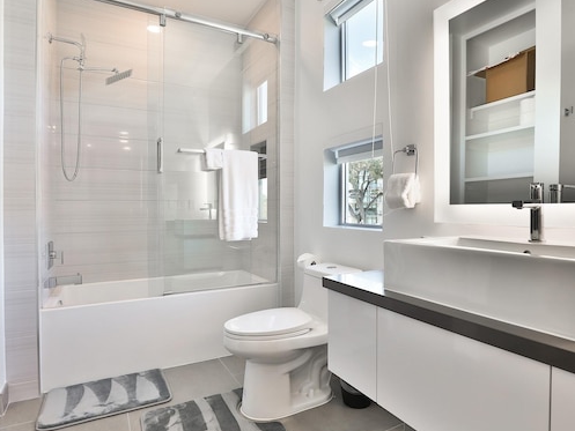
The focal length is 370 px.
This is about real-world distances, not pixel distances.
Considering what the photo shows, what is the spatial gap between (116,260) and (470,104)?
265 cm

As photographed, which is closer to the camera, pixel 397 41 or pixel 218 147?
pixel 397 41

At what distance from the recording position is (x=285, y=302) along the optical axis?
2.83 meters

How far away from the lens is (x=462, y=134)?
1.53m

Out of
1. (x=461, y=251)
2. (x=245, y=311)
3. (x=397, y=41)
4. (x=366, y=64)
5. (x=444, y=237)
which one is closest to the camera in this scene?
(x=461, y=251)

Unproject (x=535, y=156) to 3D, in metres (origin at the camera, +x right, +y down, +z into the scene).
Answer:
(0.88, -0.21, 1.27)

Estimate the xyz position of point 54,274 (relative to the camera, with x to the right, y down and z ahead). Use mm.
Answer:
(-1502, 382, 2461)

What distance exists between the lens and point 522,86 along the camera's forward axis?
1.30 meters

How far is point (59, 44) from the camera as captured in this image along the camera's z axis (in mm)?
2545

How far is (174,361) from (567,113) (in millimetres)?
2453

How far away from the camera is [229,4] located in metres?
3.02

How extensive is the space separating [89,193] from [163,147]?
660 mm

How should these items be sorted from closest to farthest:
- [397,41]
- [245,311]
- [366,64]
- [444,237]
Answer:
[444,237] < [397,41] < [366,64] < [245,311]

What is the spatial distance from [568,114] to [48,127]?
2.76 meters

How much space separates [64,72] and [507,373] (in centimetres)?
304

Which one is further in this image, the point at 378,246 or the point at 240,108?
the point at 240,108

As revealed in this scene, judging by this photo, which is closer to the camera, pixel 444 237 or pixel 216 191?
pixel 444 237

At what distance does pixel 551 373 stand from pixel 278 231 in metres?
2.21

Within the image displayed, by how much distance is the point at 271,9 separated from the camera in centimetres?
290

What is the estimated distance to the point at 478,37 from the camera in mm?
1461

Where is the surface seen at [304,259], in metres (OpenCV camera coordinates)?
(0.12, 0.29, 2.41)

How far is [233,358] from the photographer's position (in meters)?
2.54

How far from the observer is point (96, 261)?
9.41ft
